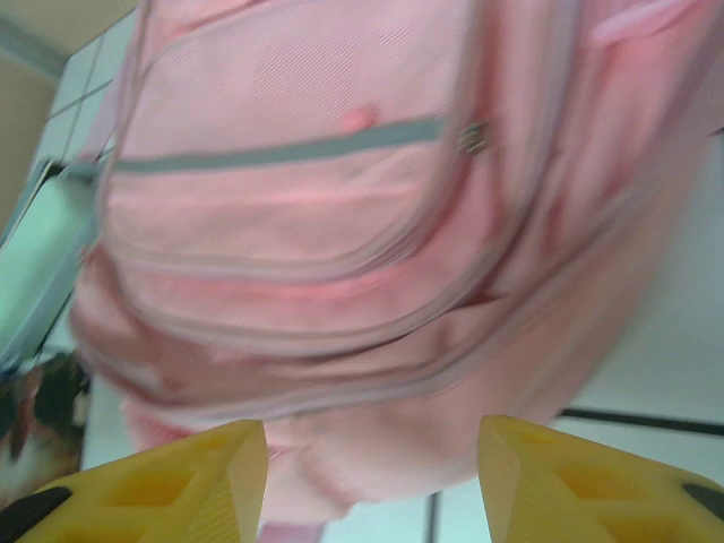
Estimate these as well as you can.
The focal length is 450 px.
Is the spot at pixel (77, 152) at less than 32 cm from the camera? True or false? False
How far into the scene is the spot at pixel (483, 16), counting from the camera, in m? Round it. 0.16 m
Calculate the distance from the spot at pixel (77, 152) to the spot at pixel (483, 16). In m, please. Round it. 0.49 m
